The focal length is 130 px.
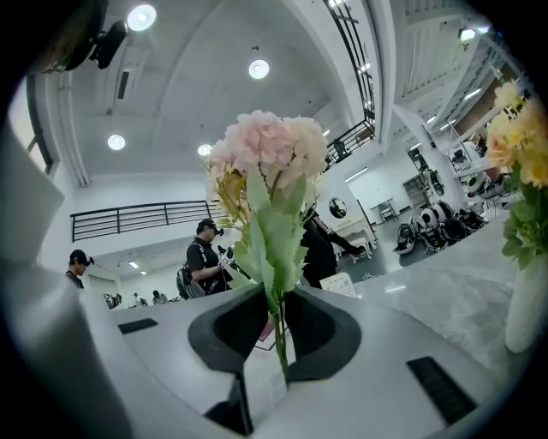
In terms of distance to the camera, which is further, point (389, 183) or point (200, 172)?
point (200, 172)

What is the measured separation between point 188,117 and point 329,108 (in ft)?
20.668

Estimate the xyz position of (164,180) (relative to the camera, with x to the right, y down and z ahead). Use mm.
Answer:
(-4228, -1520, 3830)

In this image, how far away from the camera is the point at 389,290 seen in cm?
34.3

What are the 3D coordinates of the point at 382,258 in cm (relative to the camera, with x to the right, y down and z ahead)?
(189.2, 67.8, 190.5)

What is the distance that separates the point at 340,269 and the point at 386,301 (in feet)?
8.128

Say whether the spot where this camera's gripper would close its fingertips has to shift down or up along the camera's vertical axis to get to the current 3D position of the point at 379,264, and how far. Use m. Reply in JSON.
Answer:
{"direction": "down", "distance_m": 0.681}

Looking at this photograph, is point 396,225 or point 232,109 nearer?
point 396,225

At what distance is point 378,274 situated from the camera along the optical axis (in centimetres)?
153.3

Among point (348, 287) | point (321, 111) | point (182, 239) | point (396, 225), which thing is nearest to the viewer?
point (348, 287)

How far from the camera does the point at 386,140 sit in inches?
109.37

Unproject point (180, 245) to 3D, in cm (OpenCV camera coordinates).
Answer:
(-329.2, 83.8, 373.8)

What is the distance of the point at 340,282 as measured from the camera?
17.99 inches

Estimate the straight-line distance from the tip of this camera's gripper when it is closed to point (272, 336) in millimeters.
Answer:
409

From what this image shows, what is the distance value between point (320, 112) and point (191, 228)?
7.736m

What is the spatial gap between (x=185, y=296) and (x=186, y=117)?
5.070 meters

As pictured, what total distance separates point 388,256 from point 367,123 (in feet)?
15.543

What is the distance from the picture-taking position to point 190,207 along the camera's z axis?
418.7 cm

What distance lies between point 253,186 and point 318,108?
7586mm

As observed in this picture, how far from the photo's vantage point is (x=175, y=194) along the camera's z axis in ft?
13.061

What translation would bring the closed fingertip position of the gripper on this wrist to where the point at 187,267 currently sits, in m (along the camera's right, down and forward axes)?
(-0.845, 0.395, 0.941)

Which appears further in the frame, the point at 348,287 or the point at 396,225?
the point at 396,225

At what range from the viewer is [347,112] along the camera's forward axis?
15.265ft

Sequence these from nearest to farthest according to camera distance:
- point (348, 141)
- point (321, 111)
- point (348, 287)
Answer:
1. point (348, 287)
2. point (348, 141)
3. point (321, 111)

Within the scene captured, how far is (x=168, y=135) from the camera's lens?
315.0cm

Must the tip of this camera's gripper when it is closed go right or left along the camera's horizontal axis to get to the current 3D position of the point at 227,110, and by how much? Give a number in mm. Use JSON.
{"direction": "left", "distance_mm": 1770}

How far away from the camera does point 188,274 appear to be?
40.32 inches
